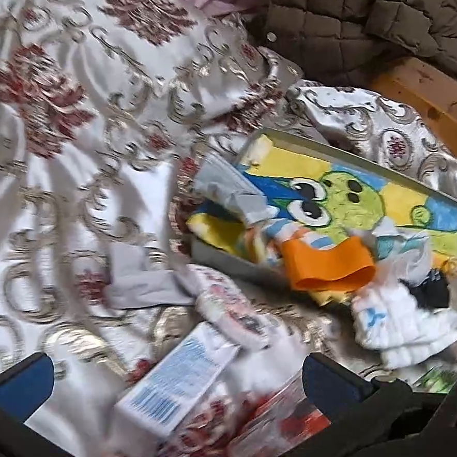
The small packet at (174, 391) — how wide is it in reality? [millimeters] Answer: 38 mm.
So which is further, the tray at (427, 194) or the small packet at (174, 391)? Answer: The tray.
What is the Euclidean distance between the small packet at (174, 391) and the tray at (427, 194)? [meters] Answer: 0.482 m.
